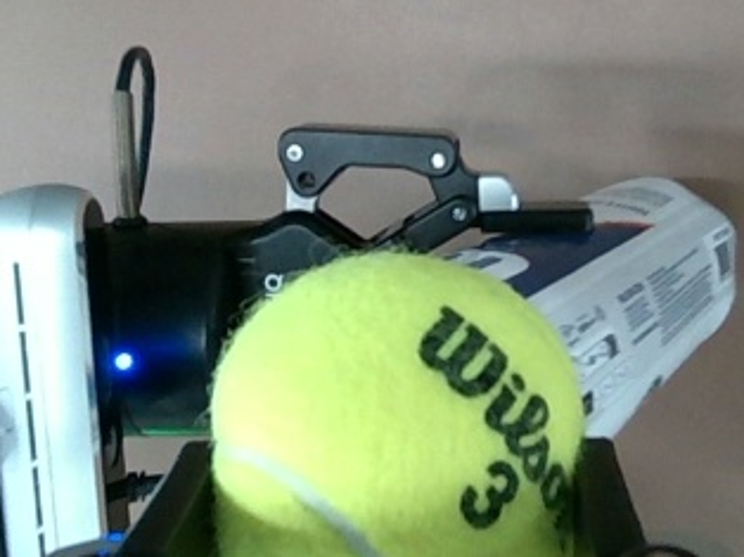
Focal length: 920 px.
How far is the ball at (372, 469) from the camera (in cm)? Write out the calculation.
Actual span ≈ 5.7 cm
Edge pixels: (214, 469), (572, 469)
Apparent span = 572 - 214 = 358 px
Distance from the camera = focal length · actual span / apparent span = 920 · 5.7 / 358 = 14.6 cm
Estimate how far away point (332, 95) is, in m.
0.520
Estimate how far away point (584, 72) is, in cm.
42.7
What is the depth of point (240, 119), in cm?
56.8
